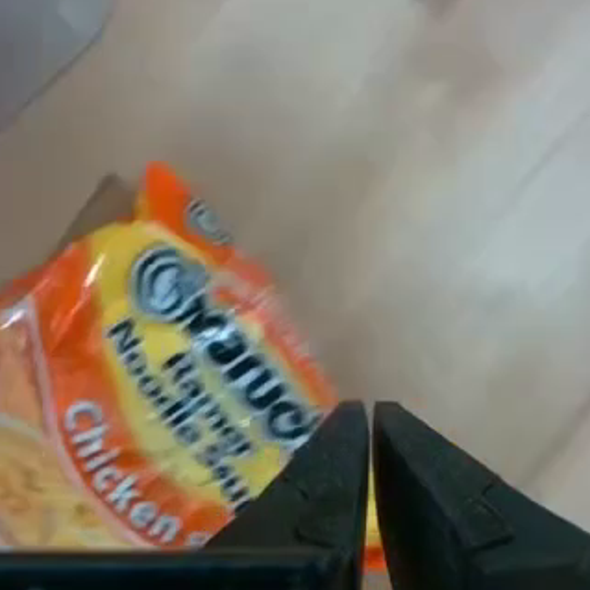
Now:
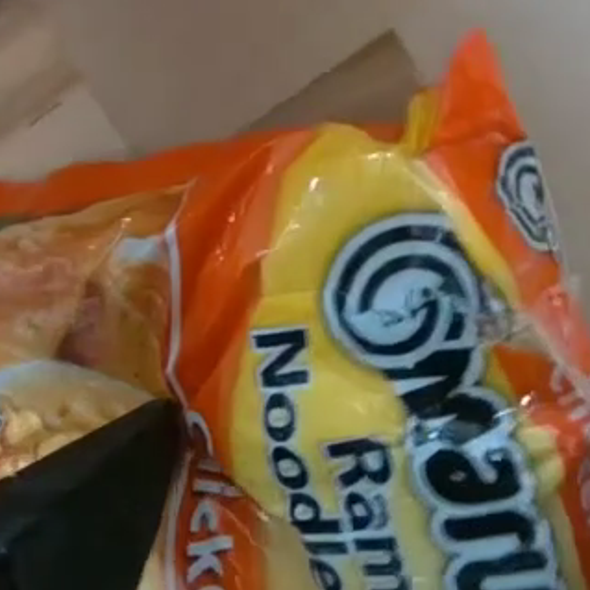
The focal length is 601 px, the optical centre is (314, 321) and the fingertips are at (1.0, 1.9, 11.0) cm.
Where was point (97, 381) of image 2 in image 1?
[5, 422]
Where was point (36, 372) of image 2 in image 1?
out of view
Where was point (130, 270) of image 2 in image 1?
[8, 327]
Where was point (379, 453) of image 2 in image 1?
[185, 357]
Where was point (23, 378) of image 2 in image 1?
out of view
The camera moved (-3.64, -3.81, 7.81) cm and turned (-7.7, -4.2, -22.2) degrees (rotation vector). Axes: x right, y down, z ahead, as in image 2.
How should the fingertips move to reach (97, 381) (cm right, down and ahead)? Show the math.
Same point in image 1: (5, 422)
Lens distortion: small
Without the rotation = (5, 422) rotated by (7.7, 4.2, 22.2) degrees = (59, 229)
Disparity in y = 229 - 381 = -152 px
Pixels from centre = 229 - 321 = -92 px
Depth = (focal length · move down - pixels from centre · move ahead) / disparity = (601 · (-3.81) - (-92) · 7.81) / (-152) = (-2289.81 - (-718.52)) / (-152) = -1571.29 / (-152) = 10.3 cm
Right of the camera = (x - centre x) · depth / focal length = (97 - 314) · 10.3 / 601 = -3.7 cm
Down from the camera = (y - centre y) · depth / focal length = (381 - 321) · 10.3 / 601 = 1.0 cm
From the fingertips = (right, down, depth) - fingertips = (-3.7, 1.0, 10.3) - (1.0, 1.9, 11.0) = (-4.7, -0.9, -0.7) cm
Between the fingers? maybe
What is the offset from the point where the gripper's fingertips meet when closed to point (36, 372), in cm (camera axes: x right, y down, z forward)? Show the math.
Same point in image 1: out of view, so can't triangulate
Estimated depth ≈ 10.4 cm
Right of the camera = (x - centre x) · depth / focal length = (36 - 314) · 10.4 / 601 = -4.8 cm
Down from the camera = (y - centre y) · depth / focal length = (372 - 321) · 10.4 / 601 = 0.9 cm
From the fingertips = (right, down, depth) - fingertips = (-4.8, 0.9, 10.4) - (1.0, 1.9, 11.0) = (-5.8, -1.0, -0.6) cm
Between the fingers? no
